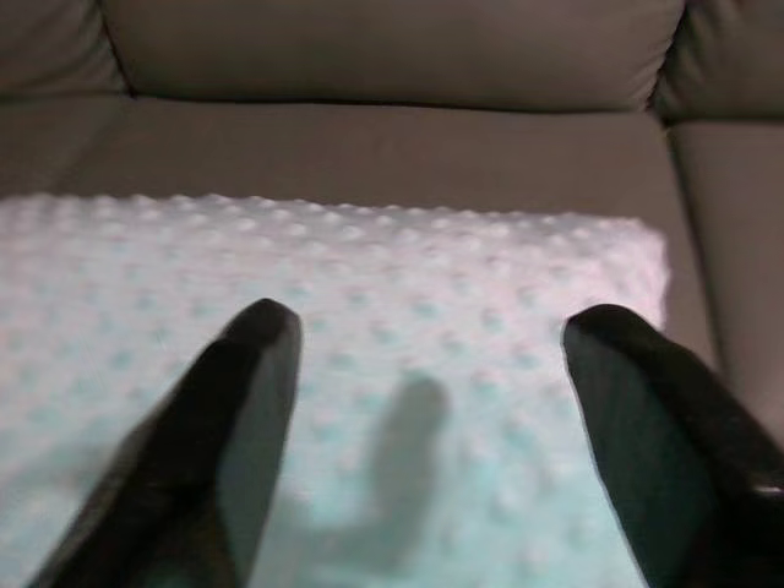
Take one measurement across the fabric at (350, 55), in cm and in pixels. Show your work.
True span ≈ 52.2 cm
Opposite edges: (119, 55), (663, 55)
Span in the image = 663 − 119 = 544 px
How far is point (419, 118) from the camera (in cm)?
44.5
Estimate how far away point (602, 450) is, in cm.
8.9
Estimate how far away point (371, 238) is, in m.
0.207
